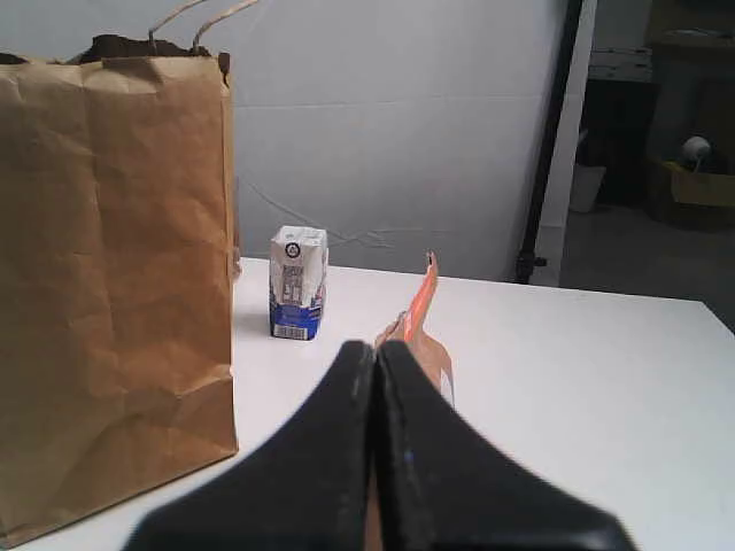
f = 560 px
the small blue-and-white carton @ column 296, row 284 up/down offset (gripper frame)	down 13.1cm
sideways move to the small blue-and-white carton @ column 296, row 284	left 6.0cm
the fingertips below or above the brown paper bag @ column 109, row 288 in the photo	below
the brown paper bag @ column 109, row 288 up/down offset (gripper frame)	down 4.6cm
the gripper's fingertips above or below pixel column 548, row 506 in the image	above
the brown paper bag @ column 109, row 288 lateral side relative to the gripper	left
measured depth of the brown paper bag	29.3cm
